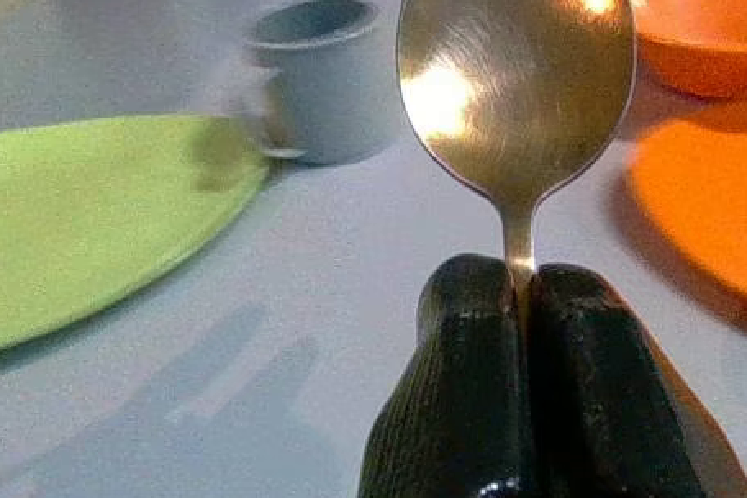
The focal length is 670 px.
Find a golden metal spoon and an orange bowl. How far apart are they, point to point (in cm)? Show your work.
Golden metal spoon: at (515, 41), depth ≈ 11.3 cm
Orange bowl: at (729, 22), depth ≈ 46.6 cm
Difference across the image ≈ 21.2 cm
Depth difference = 46.6 - 11.3 = 35.3 cm
Total distance = √(difference across the image² + depth difference²) = √(21.2² + 35.3²) = 41.2 cm
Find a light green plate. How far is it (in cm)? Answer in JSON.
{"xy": [63, 217], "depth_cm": 37.4}
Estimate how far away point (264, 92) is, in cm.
35.3
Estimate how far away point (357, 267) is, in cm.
31.8
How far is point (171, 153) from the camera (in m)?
0.415
